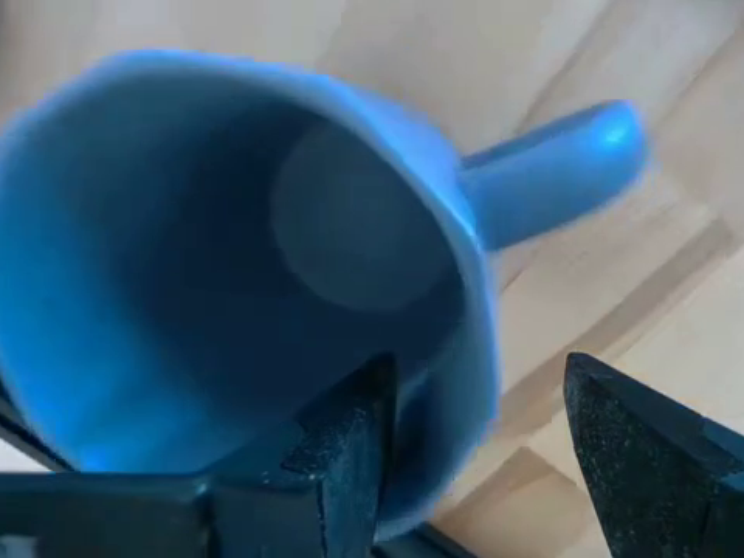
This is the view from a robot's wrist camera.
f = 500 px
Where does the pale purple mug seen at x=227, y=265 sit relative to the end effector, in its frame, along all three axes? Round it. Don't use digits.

left by seven centimetres, then up by one centimetre, then forward by four centimetres

